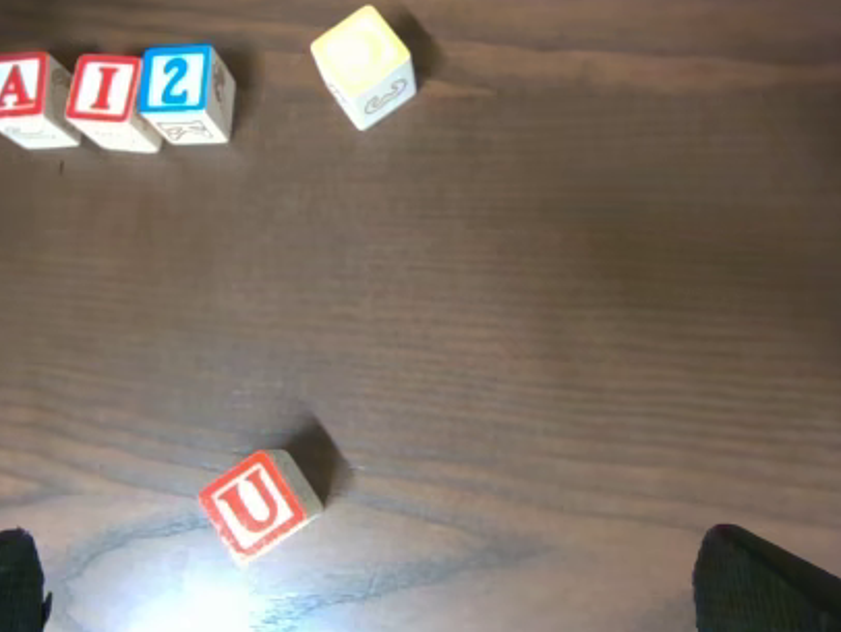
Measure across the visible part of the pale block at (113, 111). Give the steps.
True size ≈ 3.8 cm
Opposite edges: (113, 56), (113, 150)
Size in the image = 150 − 56 = 94 px
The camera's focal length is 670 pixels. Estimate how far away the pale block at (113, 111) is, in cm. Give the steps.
Depth = focal length × true size / size in the image = 670 × 3.8 / 94 = 27.1 cm
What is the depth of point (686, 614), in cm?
23.8
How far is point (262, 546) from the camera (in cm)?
23.8
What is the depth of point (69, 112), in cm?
27.6
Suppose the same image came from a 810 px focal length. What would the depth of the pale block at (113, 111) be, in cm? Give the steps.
Depth = focal length × true size / size in the image = 810 × 3.8 / 94 = 32.7 cm
